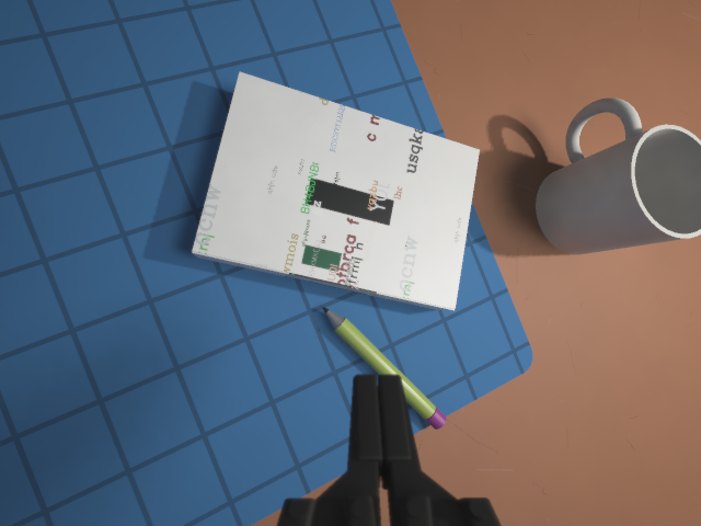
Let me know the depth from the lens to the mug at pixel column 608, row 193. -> About 26.7 centimeters.
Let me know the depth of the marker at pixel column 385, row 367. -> About 27.5 centimeters.
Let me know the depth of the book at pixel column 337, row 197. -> About 26.5 centimeters.
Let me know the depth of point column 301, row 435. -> About 26.8 centimeters.
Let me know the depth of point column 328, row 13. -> About 30.6 centimeters.
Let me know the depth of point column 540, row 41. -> About 35.5 centimeters.
